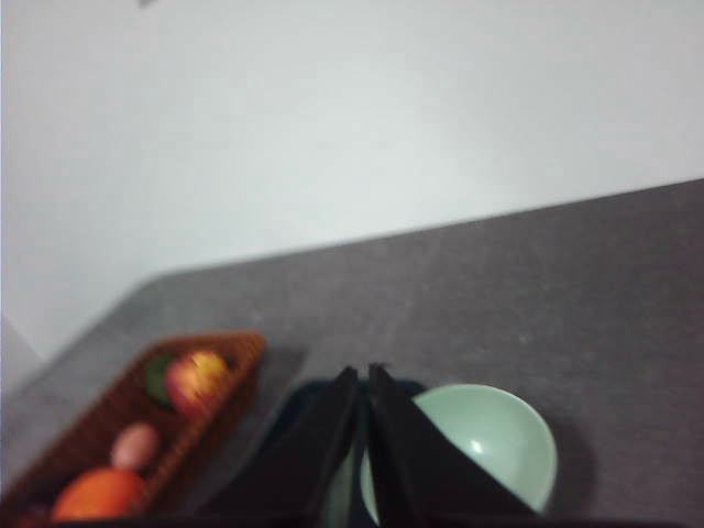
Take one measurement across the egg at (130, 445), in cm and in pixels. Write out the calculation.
Physical size ~ 4.4 cm
Opposite edges: (116, 438), (153, 457)
Size in the image = sqrt((153 - 116)**2 + (457 - 438)**2) = 42 px
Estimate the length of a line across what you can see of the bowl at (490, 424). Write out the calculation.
Physical size ~ 10.8 cm
Opposite edges: (444, 386), (555, 476)
Size in the image = sqrt((555 - 444)**2 + (476 - 386)**2) = 143 px
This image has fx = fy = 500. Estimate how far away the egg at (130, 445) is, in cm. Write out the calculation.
Distance from the camera = focal length * physical size / size in the image = 500 * 4.4 / 42 = 52.4 cm
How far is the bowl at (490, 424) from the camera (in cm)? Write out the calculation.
Distance from the camera = focal length * physical size / size in the image = 500 * 10.8 / 143 = 37.8 cm
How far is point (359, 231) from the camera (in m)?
0.842
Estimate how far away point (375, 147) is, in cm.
74.4
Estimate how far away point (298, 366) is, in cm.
60.3
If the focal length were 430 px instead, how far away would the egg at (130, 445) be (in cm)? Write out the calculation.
Distance from the camera = focal length * physical size / size in the image = 430 * 4.4 / 42 = 45.0 cm
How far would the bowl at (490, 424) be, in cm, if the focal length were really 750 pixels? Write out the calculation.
Distance from the camera = focal length * physical size / size in the image = 750 * 10.8 / 143 = 56.6 cm
